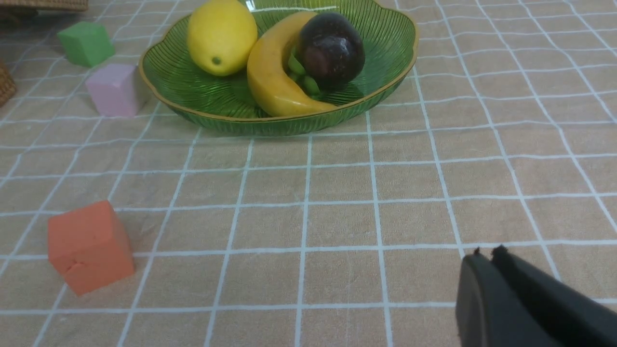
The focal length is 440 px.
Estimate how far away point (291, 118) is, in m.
0.311
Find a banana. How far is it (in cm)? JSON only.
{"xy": [270, 77], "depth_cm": 35.5}
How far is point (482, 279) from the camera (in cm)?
9.5
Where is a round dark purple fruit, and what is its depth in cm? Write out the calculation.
Position in the image: (332, 48)
Endpoints: (308, 21), (353, 79)
Apparent size = √((353 - 308)² + (79 - 21)²) = 73 px
Actual size ≈ 6.0 cm
Distance = focal length × actual size / apparent size = 440 × 6.0 / 73 = 36.2 cm
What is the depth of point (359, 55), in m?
0.361
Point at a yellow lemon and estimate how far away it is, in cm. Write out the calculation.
Position in the image: (221, 35)
Endpoints: (186, 38), (257, 38)
Apparent size = 257 - 186 = 71 px
Actual size ≈ 6.3 cm
Distance = focal length × actual size / apparent size = 440 × 6.3 / 71 = 39.0 cm
